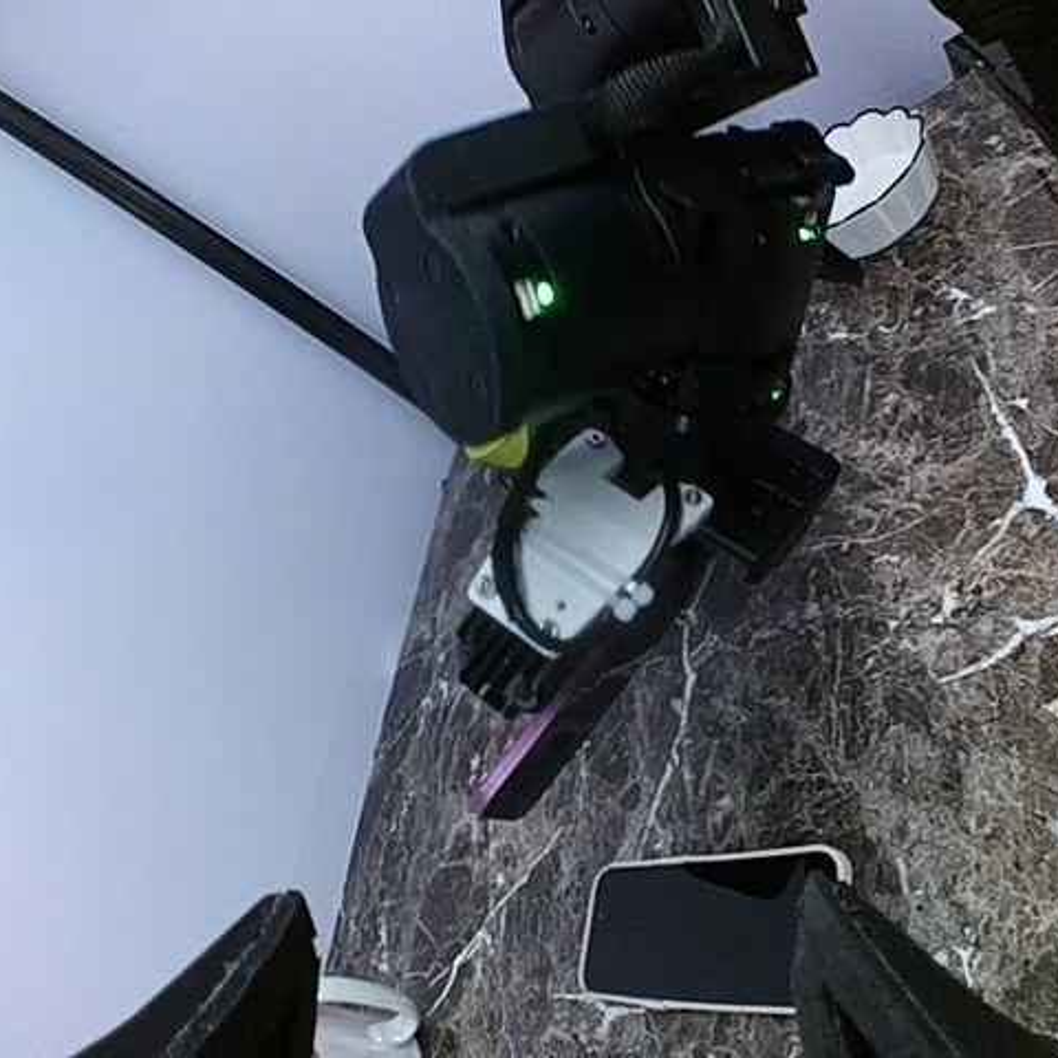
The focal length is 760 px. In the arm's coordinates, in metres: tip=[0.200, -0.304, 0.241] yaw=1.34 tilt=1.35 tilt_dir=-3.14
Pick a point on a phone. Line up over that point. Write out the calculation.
Phone: at (686, 931)
Spot straight below the gripper: (1021, 1002)
Gap right in the image ≈ -0.142 m
Gap up in the image ≈ 0.079 m
Image right, in the arm's axes = (cos(yaw), sin(yaw)) = (cos(1.34), sin(1.34)) = (0.229, 0.973)
Image up, in the arm's axes = (-sin(yaw), cos(yaw)) = (-0.973, 0.229)
Move = gap right × image right + gap up × image up = -0.142 × (0.229, 0.973) + 0.079 × (-0.973, 0.229) = (-0.109, -0.120) m
New position = tip + move = (0.200, -0.304) + (-0.109, -0.120) = (0.091, -0.424) m
Distance to move = √((-0.109)² + (-0.120)²) = 0.162 m
Lined up to begin with (within 0.02 m)? 0.162 ≥ 0.02, so no
